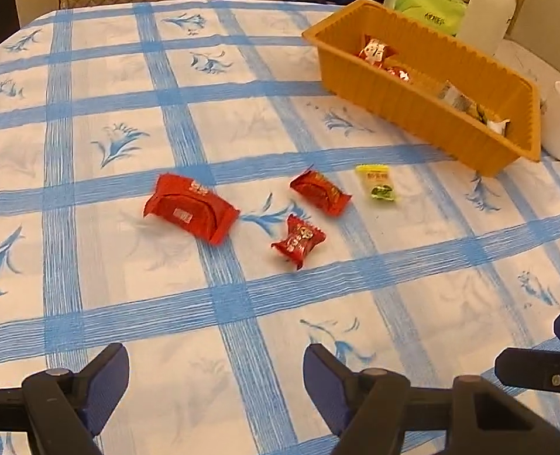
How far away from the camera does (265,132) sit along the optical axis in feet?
1.332

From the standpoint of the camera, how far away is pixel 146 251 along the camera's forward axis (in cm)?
29.9

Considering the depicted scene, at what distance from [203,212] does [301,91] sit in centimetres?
22.5

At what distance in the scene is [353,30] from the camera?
1.701 ft

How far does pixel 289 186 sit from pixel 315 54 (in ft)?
0.834

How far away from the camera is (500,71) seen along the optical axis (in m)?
0.505

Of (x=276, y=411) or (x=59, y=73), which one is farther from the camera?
(x=59, y=73)

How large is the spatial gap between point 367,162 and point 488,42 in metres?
0.349

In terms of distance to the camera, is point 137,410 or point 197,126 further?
point 197,126

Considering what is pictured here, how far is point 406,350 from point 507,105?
1.326 ft

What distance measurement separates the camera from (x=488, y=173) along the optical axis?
17.00 inches

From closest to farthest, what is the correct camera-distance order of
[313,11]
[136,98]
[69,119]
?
1. [69,119]
2. [136,98]
3. [313,11]

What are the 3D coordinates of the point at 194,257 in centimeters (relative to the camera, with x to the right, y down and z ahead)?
(-6.0, 2.1, 30.4)

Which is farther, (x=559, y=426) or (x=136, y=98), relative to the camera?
(x=136, y=98)

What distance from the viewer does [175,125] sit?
391mm

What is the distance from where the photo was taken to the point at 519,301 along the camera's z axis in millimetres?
339

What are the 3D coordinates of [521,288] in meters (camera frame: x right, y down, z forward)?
(0.221, 0.052, 0.350)

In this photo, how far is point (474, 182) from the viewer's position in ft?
1.399

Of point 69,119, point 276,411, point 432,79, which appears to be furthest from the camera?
point 432,79

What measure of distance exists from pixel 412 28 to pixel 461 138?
0.701 feet

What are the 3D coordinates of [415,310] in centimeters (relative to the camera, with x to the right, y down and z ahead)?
(10.3, 6.1, 31.3)

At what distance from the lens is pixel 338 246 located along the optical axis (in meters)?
0.336

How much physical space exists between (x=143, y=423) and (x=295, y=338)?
11.2 centimetres
